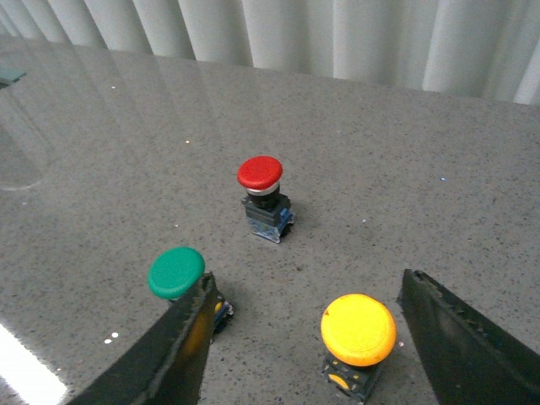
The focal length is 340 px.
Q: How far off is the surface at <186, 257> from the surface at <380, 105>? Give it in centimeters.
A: 35.0
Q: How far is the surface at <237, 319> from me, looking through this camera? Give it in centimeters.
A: 26.6
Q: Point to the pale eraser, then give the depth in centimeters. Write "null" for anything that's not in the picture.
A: null
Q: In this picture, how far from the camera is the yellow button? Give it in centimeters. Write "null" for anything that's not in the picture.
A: 17.1
